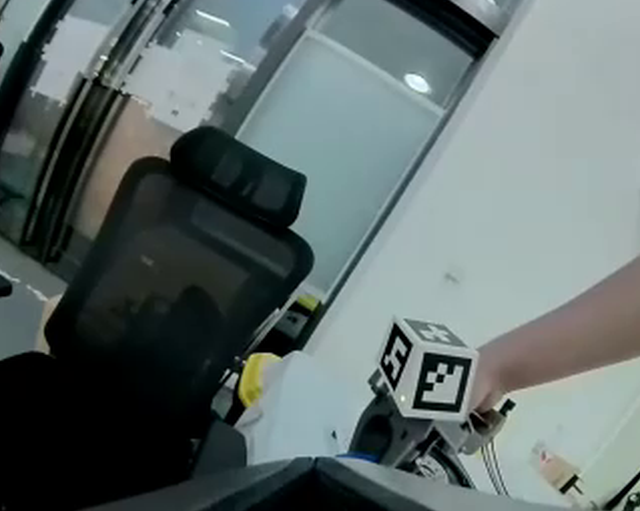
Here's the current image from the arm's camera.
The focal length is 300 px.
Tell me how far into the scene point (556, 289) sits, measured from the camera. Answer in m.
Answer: 1.36 m
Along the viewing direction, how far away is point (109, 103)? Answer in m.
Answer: 1.48 m
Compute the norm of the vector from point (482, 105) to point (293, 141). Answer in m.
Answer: 0.94 m
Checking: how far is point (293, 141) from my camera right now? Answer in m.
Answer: 1.61 m
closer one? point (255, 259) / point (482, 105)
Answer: point (255, 259)
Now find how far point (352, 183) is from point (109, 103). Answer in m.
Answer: 1.45 m
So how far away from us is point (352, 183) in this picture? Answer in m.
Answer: 1.63 m
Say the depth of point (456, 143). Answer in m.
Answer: 1.29 m
